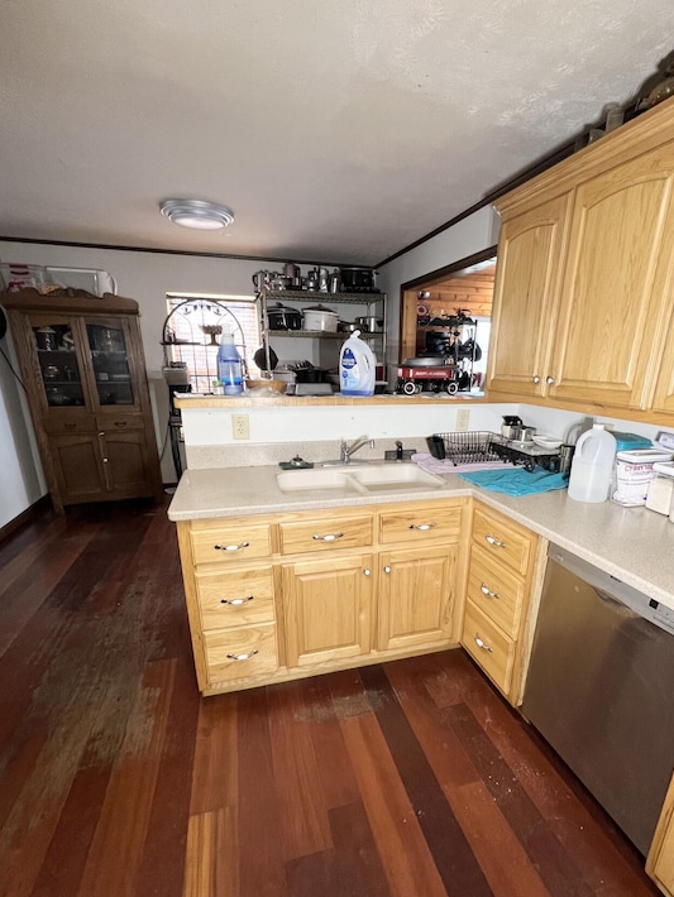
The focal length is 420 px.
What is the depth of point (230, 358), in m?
2.021
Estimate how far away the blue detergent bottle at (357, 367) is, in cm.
210.9
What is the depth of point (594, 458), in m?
1.605
